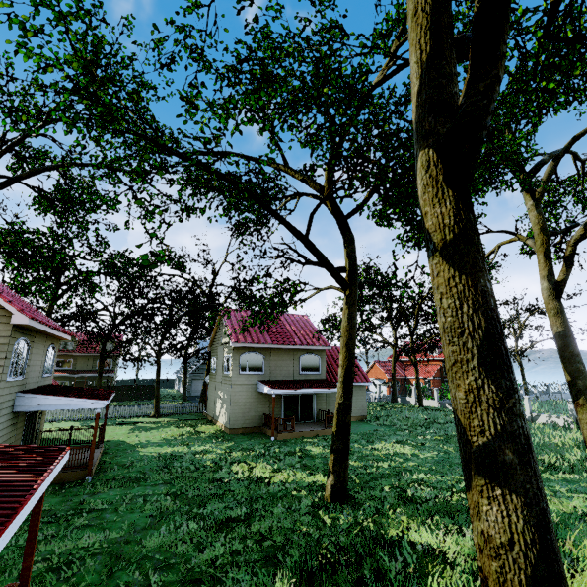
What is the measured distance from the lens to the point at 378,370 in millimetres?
56080

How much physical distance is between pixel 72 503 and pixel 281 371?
15.4 meters

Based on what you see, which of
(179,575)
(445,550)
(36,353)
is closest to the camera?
(179,575)

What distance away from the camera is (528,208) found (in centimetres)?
2099

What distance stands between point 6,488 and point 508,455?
599 centimetres

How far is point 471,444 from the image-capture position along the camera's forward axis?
13.0 feet

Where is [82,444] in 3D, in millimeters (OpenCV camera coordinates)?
(-12761, 9120, 19465)

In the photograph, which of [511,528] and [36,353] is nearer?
[511,528]

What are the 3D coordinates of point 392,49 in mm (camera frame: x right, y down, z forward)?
(4005, -9867, 12557)

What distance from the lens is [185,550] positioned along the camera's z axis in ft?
27.6

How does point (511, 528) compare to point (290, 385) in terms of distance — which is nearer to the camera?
point (511, 528)

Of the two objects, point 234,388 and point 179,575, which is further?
point 234,388

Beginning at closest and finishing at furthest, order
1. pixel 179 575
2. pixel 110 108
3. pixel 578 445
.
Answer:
pixel 179 575
pixel 110 108
pixel 578 445

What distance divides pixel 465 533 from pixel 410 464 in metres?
7.21

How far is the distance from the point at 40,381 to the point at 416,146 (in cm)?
1931

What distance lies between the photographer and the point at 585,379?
1747 cm

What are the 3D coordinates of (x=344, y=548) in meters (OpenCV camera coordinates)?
(1.38, 6.76, 8.48)

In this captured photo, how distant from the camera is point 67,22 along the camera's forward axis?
737cm

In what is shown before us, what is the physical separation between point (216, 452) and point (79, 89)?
56.2ft

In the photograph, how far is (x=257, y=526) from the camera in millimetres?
9403

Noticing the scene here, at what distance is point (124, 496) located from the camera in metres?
11.8

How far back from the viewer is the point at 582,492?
12.2 meters

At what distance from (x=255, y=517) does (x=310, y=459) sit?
685 cm
